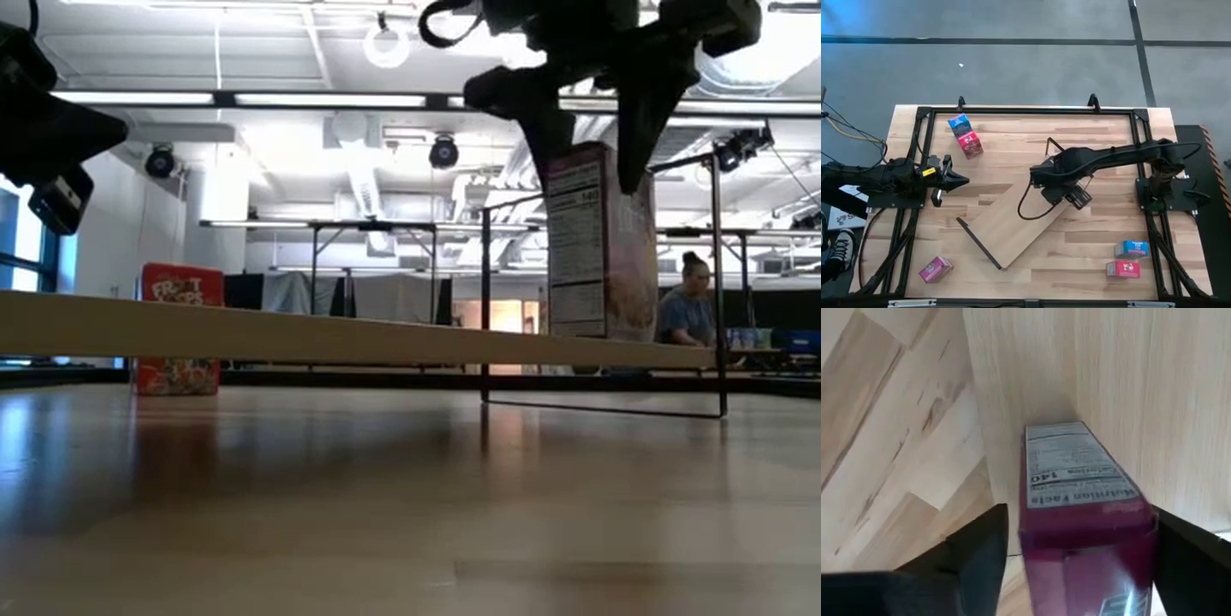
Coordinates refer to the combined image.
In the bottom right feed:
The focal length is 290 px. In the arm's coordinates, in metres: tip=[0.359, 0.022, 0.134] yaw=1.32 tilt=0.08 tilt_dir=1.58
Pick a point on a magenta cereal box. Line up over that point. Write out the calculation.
Magenta cereal box: at (1085, 511)
Where the gripper would land: (1079, 515)
Offset right in the image: about -0.003 m
Offset up in the image: about 0.014 m
Image right, in the arm's axes = (cos(yaw), sin(yaw)) = (cos(1.32), sin(1.32)) = (0.248, 0.969)
Image up, in the arm's axes = (-sin(yaw), cos(yaw)) = (-0.969, 0.248)
Move = offset right * image right + offset up * image up = -0.003 * (0.248, 0.969) + 0.014 * (-0.969, 0.248) = (-0.014, 0.001) m
Target = tip + move = (0.359, 0.022) + (-0.014, 0.001) = (0.345, 0.023) m
Distance to move = sqrt((-0.014)^2 + 0.001^2) = 0.014 m
Lined up to begin with (within 0.02 m)? 0.014 < 0.02, so yes
